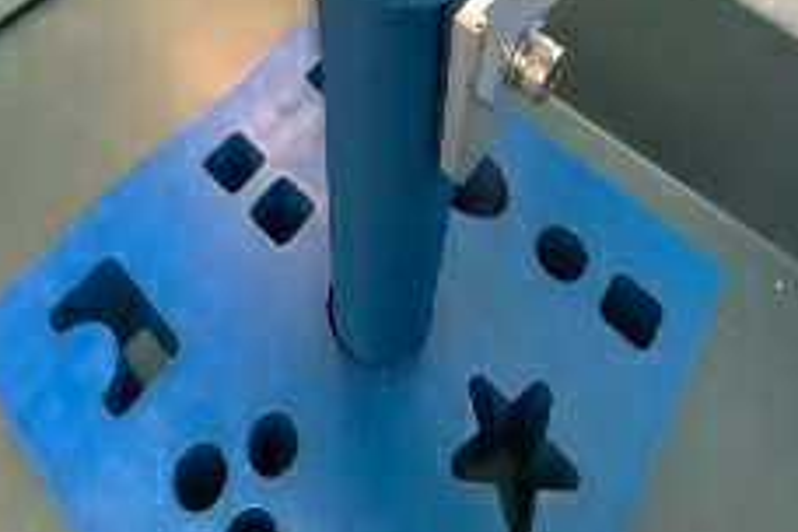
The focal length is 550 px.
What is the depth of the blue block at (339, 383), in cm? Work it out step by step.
Physical span ≈ 24.1 cm
Edge pixels: (44, 254), (631, 511)
Span in pixels = √((631 − 44)² + (511 − 254)²) = 641 px
Distance = focal length × physical span / span in pixels = 550 × 24.1 / 641 = 20.7 cm
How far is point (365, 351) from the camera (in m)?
0.197
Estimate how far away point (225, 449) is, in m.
0.194
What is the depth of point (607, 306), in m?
0.244
